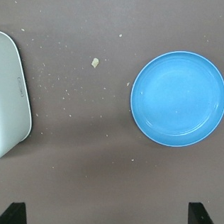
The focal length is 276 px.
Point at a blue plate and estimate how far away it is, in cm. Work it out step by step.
Location: (178, 98)
Edges: (178, 51), (178, 146)
Apparent size = 146 - 51 = 95 px
True size: about 19.9 cm
Distance from the camera = focal length * true size / apparent size = 276 * 19.9 / 95 = 57.8 cm
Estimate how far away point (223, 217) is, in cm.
63.8
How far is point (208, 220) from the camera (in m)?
0.126
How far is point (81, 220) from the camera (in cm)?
62.9
